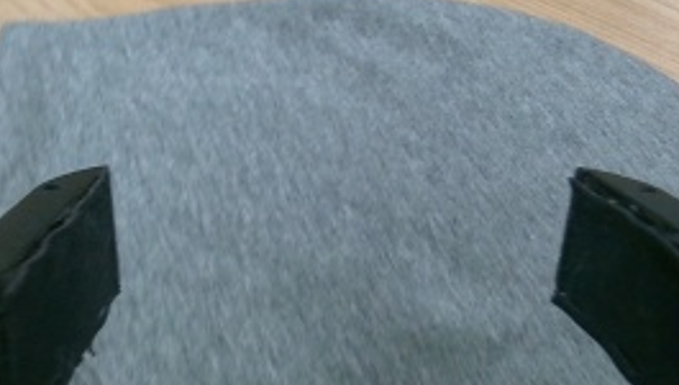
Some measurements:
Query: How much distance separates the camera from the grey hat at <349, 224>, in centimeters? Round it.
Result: 15 cm.
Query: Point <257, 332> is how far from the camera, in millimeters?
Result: 137 mm.
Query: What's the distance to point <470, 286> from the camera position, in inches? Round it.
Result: 6 in.
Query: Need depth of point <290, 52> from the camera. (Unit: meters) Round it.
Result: 0.18 m.
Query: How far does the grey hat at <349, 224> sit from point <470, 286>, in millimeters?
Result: 35 mm.
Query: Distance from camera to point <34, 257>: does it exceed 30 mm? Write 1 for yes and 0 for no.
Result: 1
